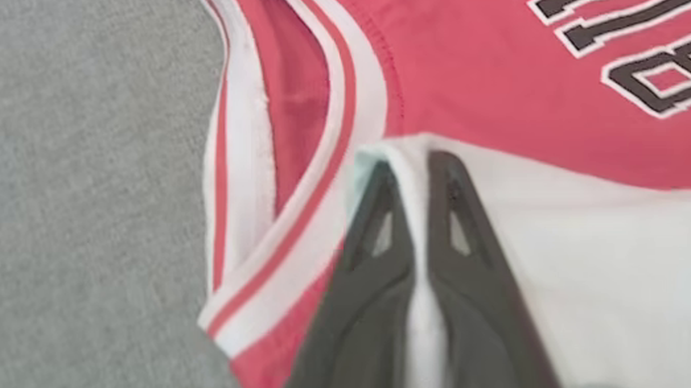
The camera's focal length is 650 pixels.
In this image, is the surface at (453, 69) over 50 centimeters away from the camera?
No.

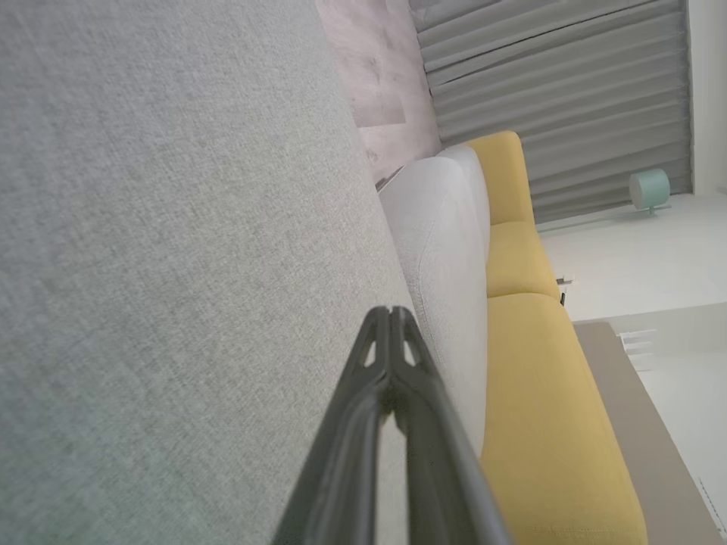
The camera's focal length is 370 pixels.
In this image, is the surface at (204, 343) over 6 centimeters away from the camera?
Yes.

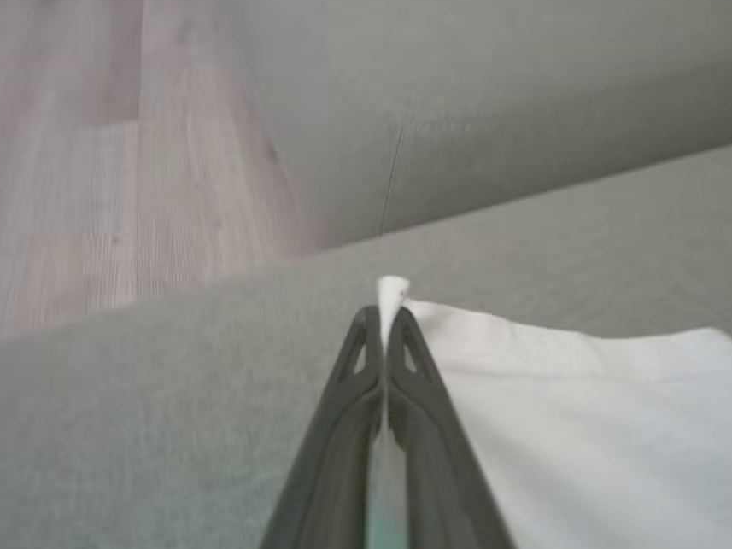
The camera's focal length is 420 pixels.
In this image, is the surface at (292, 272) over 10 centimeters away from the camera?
Yes.

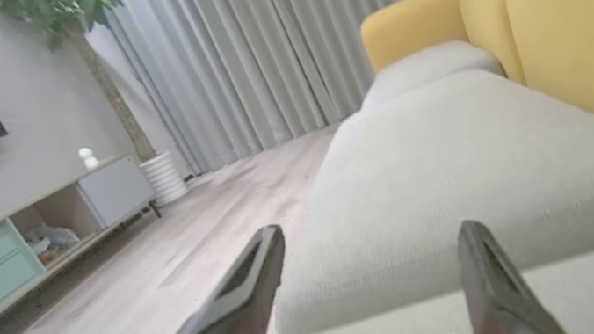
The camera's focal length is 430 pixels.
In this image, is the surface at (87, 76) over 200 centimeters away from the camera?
Yes.

